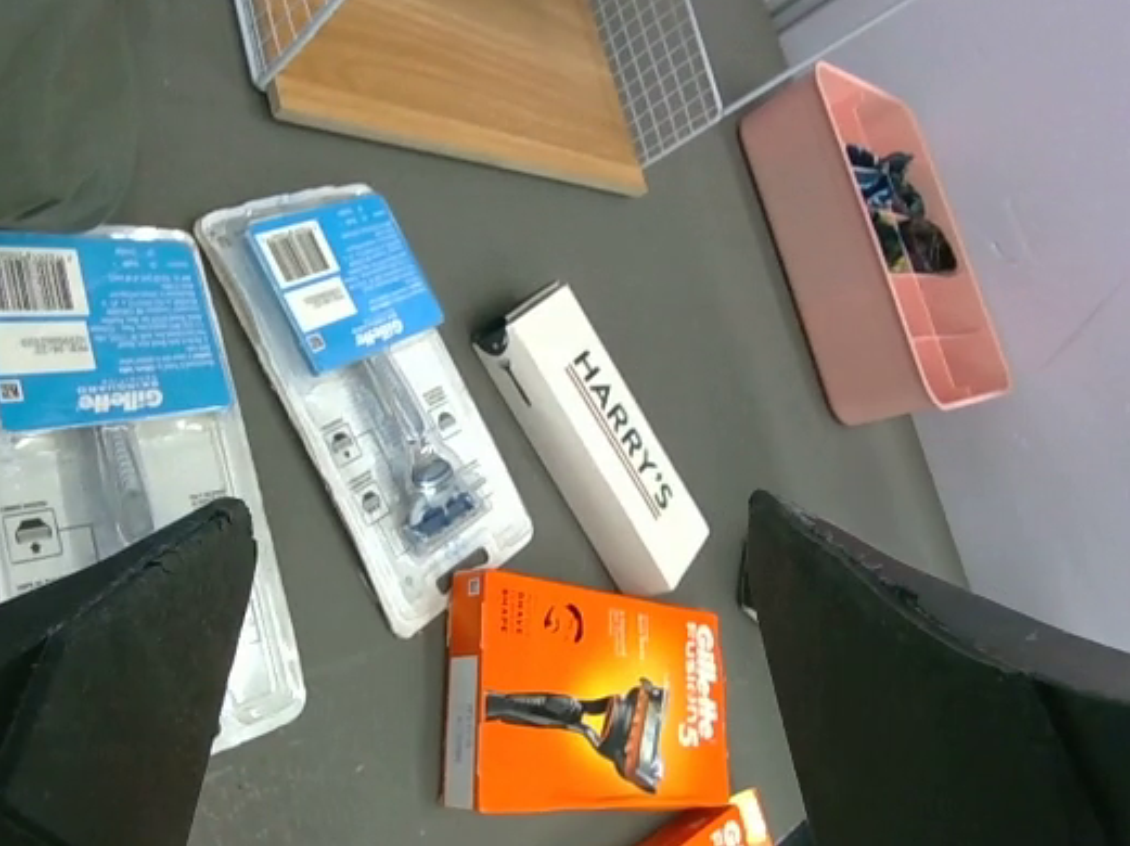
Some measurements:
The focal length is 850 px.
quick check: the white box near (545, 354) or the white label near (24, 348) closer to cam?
white label

